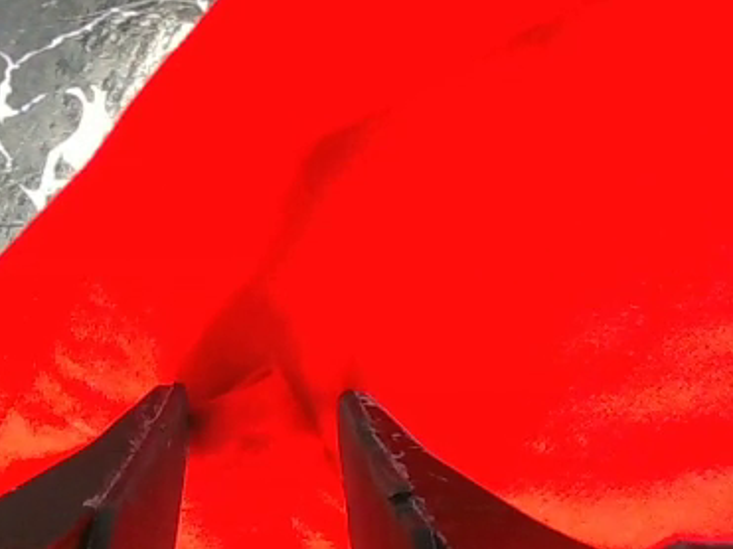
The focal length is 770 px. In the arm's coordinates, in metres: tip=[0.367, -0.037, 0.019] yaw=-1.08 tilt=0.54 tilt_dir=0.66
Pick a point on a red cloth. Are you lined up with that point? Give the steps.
Red cloth: at (520, 158)
Where the gripper would land: (264, 405)
Gap right in the picture ≈ 0.045 m
Gap up in the picture ≈ 0.050 m
Picture right, in the arm's axes = (cos(yaw), sin(yaw)) = (cos(-1.08), sin(-1.08)) = (0.471, -0.882)
Picture up, in the arm's axes = (-sin(yaw), cos(yaw)) = (0.882, 0.471)
Move = gap right × picture right + gap up × picture up = 0.045 × (0.471, -0.882) + 0.050 × (0.882, 0.471) = (0.065, -0.016) m
Target = tip + move = (0.367, -0.037) + (0.065, -0.016) = (0.432, -0.053) m
Distance to move = √(0.065² + (-0.016)²) = 0.067 m
Lined up (within 0.02 m)? 0.067 ≥ 0.02, so no
